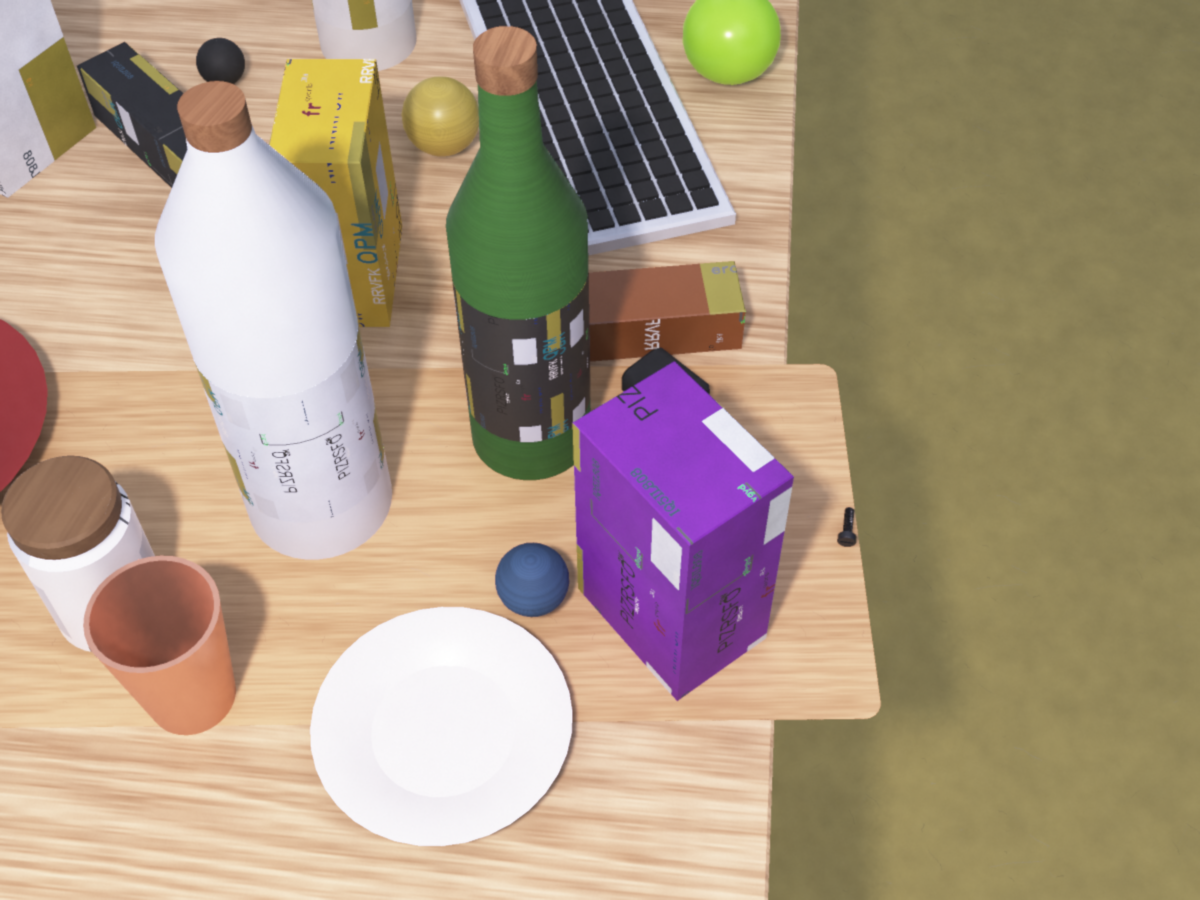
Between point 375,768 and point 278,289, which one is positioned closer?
point 278,289

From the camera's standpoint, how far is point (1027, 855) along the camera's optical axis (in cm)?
161.4

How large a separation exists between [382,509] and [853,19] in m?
1.833

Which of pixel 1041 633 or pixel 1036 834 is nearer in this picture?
pixel 1036 834

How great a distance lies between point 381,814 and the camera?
0.777 meters

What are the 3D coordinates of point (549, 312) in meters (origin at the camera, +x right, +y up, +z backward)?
(-0.027, 0.074, -0.800)

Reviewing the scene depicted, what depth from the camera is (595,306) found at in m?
0.953

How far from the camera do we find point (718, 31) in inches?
42.84

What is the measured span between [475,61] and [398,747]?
14.41 inches

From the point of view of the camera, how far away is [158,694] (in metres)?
0.764

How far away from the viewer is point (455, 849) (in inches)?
30.66

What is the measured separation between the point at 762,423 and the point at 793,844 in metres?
0.820

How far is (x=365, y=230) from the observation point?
0.921 m

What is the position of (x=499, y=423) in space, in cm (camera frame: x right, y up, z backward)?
(-5.9, 1.6, -87.8)

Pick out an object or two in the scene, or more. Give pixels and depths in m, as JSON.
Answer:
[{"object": "jar", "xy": [71, 534], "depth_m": 0.762}, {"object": "ball", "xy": [220, 61], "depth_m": 1.113}]

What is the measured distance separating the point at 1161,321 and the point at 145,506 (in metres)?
1.588

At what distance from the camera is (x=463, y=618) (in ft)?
2.772

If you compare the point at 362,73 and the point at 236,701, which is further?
the point at 362,73
